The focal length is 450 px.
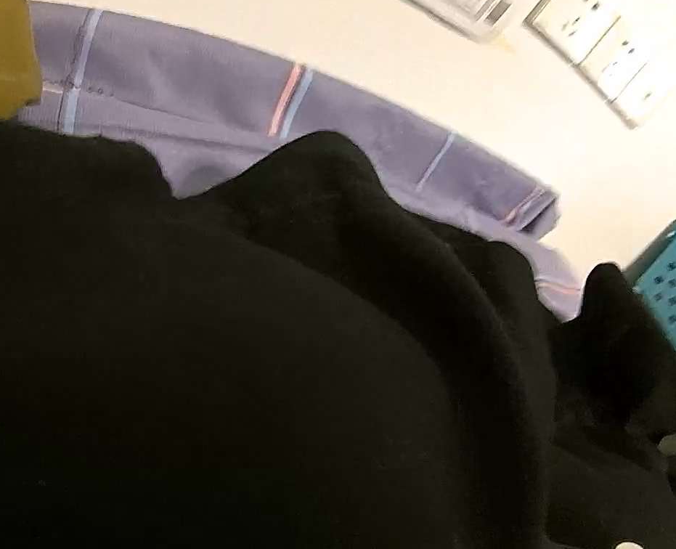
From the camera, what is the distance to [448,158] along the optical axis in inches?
17.58

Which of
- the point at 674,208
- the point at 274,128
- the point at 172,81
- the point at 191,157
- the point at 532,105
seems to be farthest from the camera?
the point at 674,208

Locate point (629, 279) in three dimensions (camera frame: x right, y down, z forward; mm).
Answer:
(586, -6, 759)

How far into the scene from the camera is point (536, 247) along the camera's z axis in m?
0.477

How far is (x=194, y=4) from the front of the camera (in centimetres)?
28.0

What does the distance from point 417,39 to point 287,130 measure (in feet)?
0.463

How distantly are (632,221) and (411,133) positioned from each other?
0.495 m

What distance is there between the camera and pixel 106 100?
0.739 feet

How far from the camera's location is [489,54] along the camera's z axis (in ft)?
1.227

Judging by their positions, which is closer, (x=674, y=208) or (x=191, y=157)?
(x=191, y=157)

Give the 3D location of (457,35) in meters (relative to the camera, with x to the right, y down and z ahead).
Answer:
(0.108, -0.220, 0.355)

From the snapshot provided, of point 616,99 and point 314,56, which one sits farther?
point 616,99

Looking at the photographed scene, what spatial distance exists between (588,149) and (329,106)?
35.3 cm

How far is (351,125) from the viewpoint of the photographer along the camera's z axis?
15.26 inches

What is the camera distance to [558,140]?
1.560 ft

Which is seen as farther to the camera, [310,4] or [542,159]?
[542,159]

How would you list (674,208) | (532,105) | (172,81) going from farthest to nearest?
(674,208) → (532,105) → (172,81)

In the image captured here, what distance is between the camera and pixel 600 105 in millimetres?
441

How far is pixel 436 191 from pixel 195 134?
29.1cm

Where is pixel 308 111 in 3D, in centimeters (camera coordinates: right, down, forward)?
(-2.5, -14.1, 36.5)

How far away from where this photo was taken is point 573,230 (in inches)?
24.57

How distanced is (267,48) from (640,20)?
1.308 feet

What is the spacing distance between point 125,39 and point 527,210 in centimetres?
48.8
